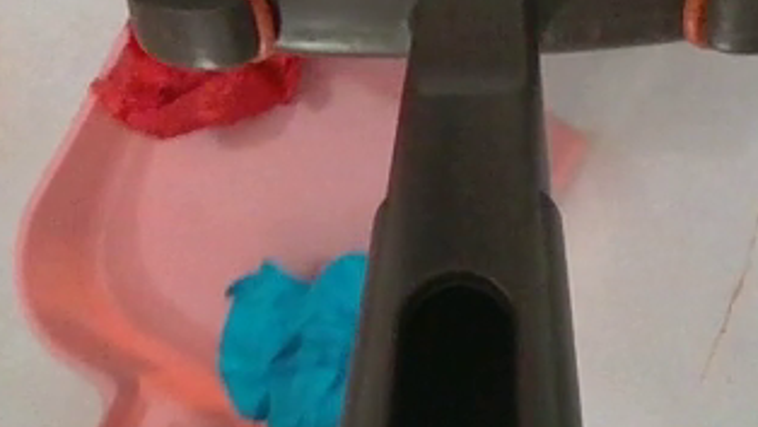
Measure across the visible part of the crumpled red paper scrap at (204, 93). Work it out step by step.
Physical size ~ 5.5 cm
Edges: (96, 78), (283, 105)
Size in pixels = sqrt((283 - 96)**2 + (105 - 78)**2) = 189 px
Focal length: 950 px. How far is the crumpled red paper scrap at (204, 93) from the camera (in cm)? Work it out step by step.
Distance = focal length * physical size / size in pixels = 950 * 5.5 / 189 = 27.6 cm
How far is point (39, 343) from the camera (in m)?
0.313
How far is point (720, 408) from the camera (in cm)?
25.5
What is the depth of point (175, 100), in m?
0.271
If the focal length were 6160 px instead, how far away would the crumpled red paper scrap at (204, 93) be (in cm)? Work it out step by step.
Distance = focal length * physical size / size in pixels = 6160 * 5.5 / 189 = 179.3 cm
